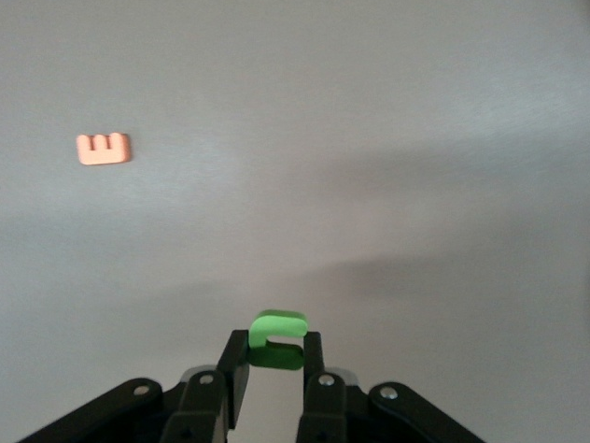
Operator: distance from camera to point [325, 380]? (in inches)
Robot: Roughly 4.6 inches from the viewpoint.
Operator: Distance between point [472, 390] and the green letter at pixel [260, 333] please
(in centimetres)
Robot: I'd say 20.7 centimetres.
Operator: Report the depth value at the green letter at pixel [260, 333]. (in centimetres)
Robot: Close to 15.0 centimetres.
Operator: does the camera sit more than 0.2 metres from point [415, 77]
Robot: Yes
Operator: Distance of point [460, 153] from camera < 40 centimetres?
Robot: Yes
